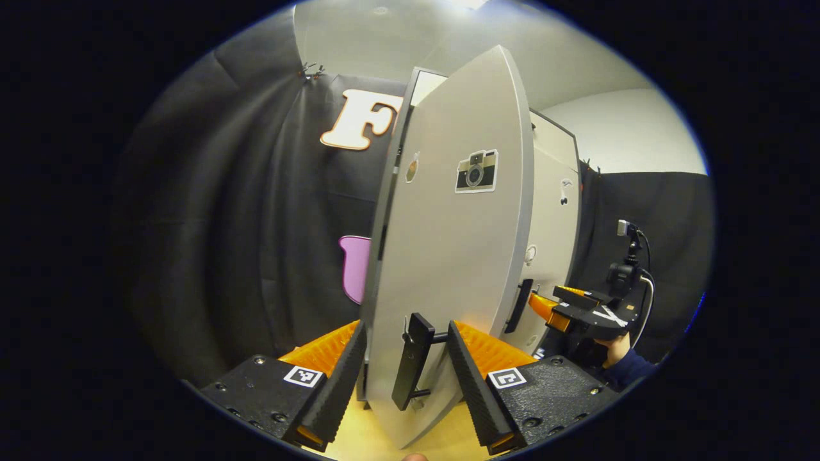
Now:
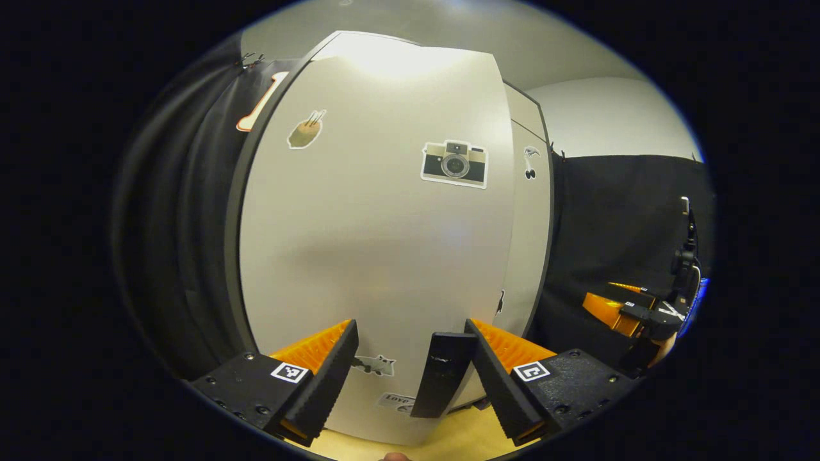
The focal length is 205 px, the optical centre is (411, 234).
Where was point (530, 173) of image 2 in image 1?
[564, 200]
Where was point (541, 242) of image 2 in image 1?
[568, 252]
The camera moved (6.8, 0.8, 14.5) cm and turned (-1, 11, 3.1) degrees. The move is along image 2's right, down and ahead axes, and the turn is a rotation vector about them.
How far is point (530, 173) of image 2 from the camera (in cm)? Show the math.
In image 1: (564, 200)
Lens distortion: too large to triangulate
Depth ≈ 31.6 cm
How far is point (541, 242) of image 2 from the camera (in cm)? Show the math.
In image 1: (568, 252)
Lens distortion: too large to triangulate
Depth ≈ 33.9 cm
